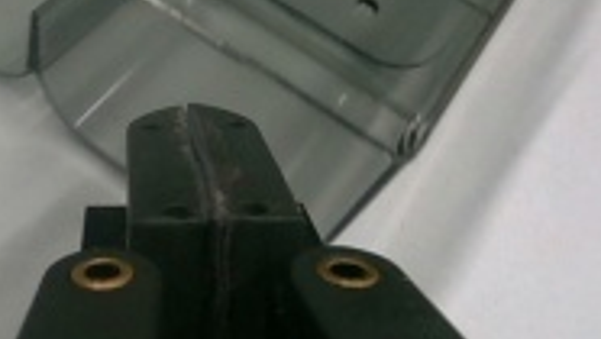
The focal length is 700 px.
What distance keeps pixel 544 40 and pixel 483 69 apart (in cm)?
2.3

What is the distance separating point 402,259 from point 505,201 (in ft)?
0.10

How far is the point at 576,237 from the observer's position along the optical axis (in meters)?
0.16

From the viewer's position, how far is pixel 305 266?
78 mm

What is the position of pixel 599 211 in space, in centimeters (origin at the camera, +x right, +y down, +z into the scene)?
(6.3, 1.0, 16.7)

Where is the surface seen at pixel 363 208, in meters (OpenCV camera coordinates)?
(0.011, 0.008, 0.140)

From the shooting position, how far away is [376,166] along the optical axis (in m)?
0.15

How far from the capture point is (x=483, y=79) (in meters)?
0.18

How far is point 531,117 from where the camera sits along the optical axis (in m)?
0.17

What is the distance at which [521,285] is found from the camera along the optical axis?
0.489 feet

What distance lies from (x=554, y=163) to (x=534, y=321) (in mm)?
40

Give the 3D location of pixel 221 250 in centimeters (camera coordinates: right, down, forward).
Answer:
(-0.9, 0.9, 8.1)

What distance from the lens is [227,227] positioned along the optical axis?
0.266 feet

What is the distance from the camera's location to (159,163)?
95 millimetres

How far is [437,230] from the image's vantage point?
14.9 centimetres

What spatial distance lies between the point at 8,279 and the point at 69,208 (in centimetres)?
1.6

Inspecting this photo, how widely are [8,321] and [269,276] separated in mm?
51
